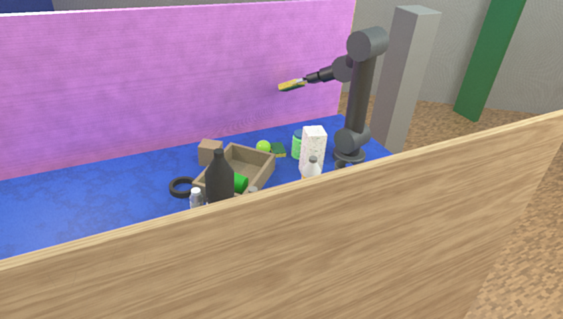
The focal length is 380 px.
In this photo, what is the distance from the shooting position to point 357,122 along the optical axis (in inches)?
60.48

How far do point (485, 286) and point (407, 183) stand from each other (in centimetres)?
170.9

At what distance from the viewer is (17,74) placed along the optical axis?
4.255 ft

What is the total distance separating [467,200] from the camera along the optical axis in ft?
3.34

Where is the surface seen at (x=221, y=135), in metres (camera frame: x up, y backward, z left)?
(0.111, -1.812, 0.283)

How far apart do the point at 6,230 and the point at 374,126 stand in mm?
2197

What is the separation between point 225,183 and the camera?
1116 millimetres

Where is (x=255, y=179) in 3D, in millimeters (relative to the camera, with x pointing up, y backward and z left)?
(-71, -1390, 92)

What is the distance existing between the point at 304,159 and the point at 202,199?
17.02 inches

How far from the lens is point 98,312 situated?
615 millimetres

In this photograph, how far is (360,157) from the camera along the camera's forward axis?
1625 mm

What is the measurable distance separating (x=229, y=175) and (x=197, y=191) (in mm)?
211

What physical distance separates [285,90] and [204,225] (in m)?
1.22

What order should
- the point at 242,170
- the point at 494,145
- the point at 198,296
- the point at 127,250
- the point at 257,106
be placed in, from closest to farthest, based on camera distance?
the point at 127,250 < the point at 198,296 < the point at 494,145 < the point at 242,170 < the point at 257,106

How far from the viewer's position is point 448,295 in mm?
1343

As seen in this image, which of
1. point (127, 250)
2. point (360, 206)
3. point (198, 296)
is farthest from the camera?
point (360, 206)

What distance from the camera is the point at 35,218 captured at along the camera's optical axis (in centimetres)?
126.1

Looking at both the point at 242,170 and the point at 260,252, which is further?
the point at 242,170

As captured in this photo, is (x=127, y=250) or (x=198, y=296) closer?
(x=127, y=250)

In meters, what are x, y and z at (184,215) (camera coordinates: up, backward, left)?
(-0.088, -0.604, 0.153)

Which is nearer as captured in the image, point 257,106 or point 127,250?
point 127,250

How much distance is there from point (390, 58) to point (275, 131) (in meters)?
1.08

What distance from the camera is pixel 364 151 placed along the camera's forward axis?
1.67 meters
